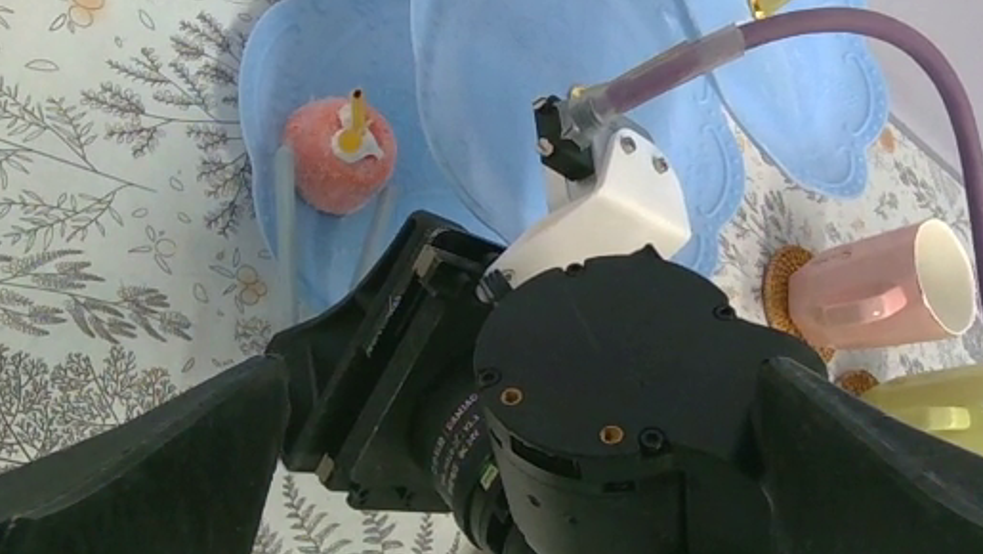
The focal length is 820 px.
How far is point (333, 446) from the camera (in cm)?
27.0
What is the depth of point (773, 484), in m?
0.141
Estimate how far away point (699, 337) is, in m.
0.164
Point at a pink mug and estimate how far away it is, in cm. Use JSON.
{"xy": [882, 293], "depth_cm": 53.7}
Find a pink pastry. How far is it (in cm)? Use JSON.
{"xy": [336, 130], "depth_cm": 37.2}
